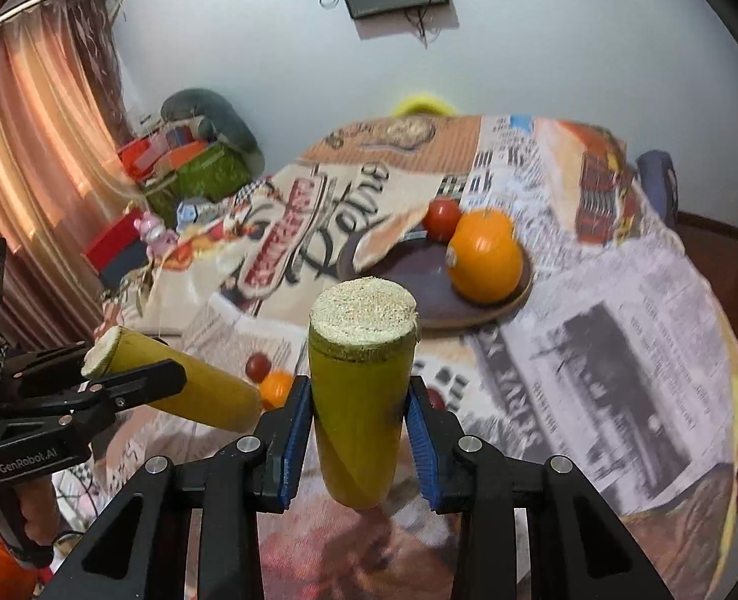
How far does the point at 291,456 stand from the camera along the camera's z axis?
2.87 inches

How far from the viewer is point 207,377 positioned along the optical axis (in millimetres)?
163

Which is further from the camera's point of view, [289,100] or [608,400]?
[289,100]

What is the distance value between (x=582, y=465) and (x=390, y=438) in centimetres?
15.3

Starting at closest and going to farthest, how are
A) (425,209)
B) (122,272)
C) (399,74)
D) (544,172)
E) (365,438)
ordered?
(365,438)
(425,209)
(544,172)
(122,272)
(399,74)

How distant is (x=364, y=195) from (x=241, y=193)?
693 mm

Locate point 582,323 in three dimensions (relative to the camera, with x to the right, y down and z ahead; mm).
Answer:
(185, 18, 222)

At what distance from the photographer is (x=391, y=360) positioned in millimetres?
88

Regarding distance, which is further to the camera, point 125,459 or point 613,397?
point 125,459

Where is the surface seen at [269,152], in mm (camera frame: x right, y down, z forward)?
(-527, -800, 1483)

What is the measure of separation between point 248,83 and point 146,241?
3.241 feet

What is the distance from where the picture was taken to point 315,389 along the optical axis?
100mm

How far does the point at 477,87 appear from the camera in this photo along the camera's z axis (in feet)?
3.279

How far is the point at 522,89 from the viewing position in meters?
0.932

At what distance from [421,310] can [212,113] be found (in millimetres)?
1574

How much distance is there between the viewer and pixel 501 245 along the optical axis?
22.3cm

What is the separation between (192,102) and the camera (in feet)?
3.766

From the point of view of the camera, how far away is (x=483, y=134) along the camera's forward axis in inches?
19.67

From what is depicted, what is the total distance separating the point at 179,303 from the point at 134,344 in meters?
0.283

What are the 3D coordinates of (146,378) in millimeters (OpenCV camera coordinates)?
(-105, 36, 116)

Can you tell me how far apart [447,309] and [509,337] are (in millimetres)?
58

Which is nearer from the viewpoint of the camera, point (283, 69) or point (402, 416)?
point (402, 416)

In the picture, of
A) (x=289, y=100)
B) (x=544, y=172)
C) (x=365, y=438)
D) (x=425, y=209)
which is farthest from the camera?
(x=289, y=100)
